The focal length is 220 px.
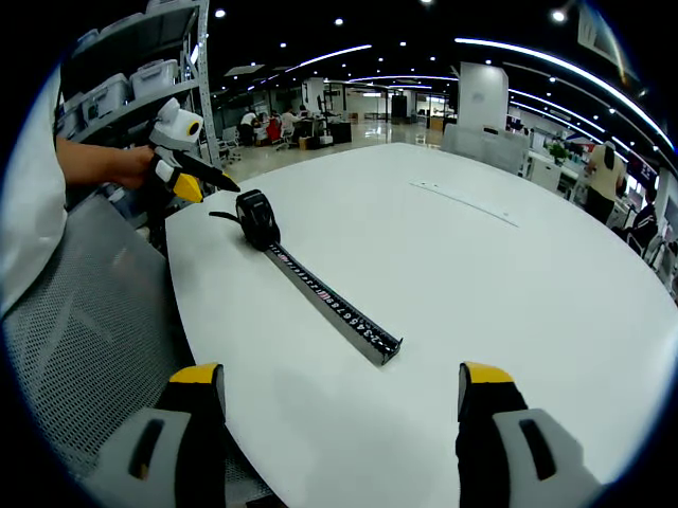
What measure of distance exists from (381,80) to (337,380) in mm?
7038

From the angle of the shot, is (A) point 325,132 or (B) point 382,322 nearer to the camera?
(B) point 382,322

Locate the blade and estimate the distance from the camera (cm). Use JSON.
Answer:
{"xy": [334, 307], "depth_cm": 23.1}

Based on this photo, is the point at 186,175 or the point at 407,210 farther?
the point at 407,210

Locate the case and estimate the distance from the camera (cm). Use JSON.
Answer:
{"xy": [256, 218], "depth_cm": 31.3}

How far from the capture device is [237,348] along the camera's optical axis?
20.5 cm

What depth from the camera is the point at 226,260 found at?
0.323m

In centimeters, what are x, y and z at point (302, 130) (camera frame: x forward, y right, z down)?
(398.4, -84.9, -270.4)

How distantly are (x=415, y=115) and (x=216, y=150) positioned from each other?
607.8 cm

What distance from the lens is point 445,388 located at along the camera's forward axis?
164mm

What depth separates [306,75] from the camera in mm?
4466

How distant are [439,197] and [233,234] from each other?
449 mm

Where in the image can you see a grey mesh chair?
(85, 329)

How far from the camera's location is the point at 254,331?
22.3cm

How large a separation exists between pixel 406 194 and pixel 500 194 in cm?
32.0

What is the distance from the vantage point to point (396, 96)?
480.4 cm

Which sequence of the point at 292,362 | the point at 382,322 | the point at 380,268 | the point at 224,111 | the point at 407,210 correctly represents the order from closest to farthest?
the point at 292,362
the point at 382,322
the point at 380,268
the point at 407,210
the point at 224,111

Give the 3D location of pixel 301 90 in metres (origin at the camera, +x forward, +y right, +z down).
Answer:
(4.735, -1.161, -4.712)

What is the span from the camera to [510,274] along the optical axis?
27.0cm

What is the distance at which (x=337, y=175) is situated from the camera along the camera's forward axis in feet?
1.994
